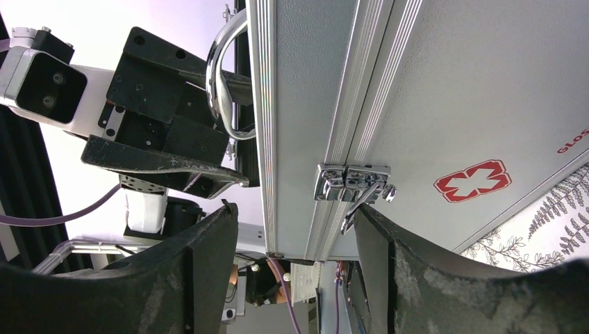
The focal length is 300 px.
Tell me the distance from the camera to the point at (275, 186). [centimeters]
15.7 centimetres
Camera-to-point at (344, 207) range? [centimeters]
17.2 centimetres
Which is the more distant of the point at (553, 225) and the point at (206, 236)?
the point at (553, 225)
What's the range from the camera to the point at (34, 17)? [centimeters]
74.4 centimetres
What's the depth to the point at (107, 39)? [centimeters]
78.4 centimetres
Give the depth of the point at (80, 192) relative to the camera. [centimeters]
95.1 centimetres
